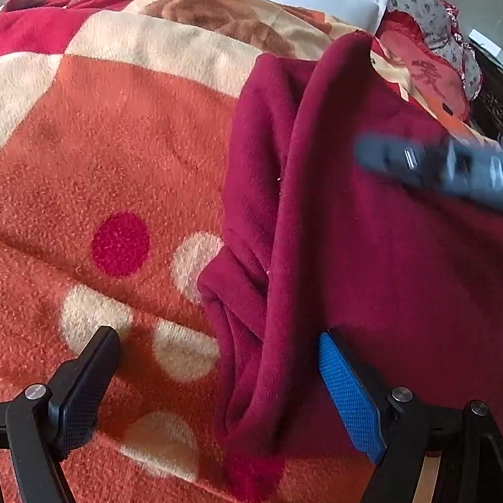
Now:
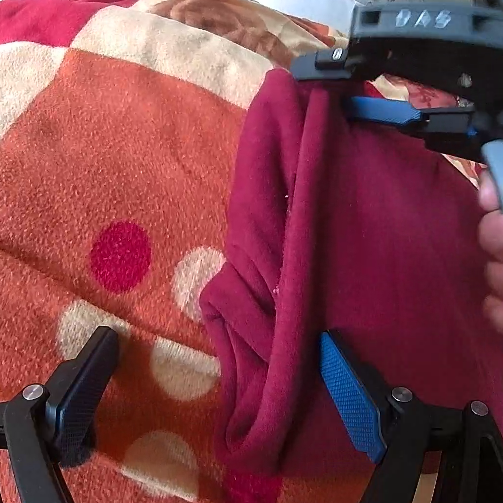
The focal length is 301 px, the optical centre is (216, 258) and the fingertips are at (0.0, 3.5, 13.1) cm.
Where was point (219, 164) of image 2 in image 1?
[214, 153]
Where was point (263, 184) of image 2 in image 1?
[256, 169]
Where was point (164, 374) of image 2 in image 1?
[165, 356]
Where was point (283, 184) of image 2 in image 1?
[276, 168]
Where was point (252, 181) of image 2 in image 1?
[244, 166]
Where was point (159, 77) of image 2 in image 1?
[152, 74]
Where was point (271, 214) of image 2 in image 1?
[264, 198]
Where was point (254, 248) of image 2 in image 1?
[247, 231]
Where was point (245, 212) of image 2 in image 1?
[239, 197]
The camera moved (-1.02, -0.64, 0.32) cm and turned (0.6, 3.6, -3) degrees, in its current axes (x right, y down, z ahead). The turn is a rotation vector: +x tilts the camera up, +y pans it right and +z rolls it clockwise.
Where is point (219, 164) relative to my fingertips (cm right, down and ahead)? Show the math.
In image 1: (214, 153)
Lens distortion: small
With the camera's turn undone = (214, 153) rotated by (-0.6, -3.6, 3) degrees = (201, 156)
Shift in x = 201 − 219 = -18 px
Pixels from centre = 201 − 216 = -15 px
Depth = (focal length × move right − pixels from centre × move ahead) / shift = (301 × (-1.02) − (-15) × 0.32) / (-18) = (-307.02 − (-4.8)) / (-18) = -302.22 / (-18) = 16.8 cm
Right of the camera ≈ 0.1 cm
Down from the camera ≈ -5.5 cm
From the fingertips = (right, down, depth) − fingertips = (0.1, -5.5, 16.8) − (0.0, 3.5, 13.1) = (0.1, -9.0, 3.7) cm
Would closing now pinch that exact spot? no
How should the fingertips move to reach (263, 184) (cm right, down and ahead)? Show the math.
In image 1: (256, 169)
Lens distortion: small
With the camera's turn undone = (256, 169) rotated by (-0.6, -3.6, 3) degrees = (241, 175)
Shift in x = 241 − 263 = -22 px
Pixels from centre = 241 − 216 = 25 px
Depth = (focal length × move right − pixels from centre × move ahead) / shift = (301 × (-1.02) − 25 × 0.32) / (-22) = (-307.02 − 8) / (-22) = -315.02 / (-22) = 14.3 cm
Right of the camera = (x − centre x) × depth / focal length = (263 − 216) × 14.3 / 301 = 2.2 cm
Down from the camera = (y − centre y) × depth / focal length = (184 − 258) × 14.3 / 301 = -3.5 cm
From the fingertips = (right, down, depth) − fingertips = (2.2, -3.5, 14.3) − (0.0, 3.5, 13.1) = (2.2, -7.0, 1.2) cm
Would closing now pinch that exact spot? no
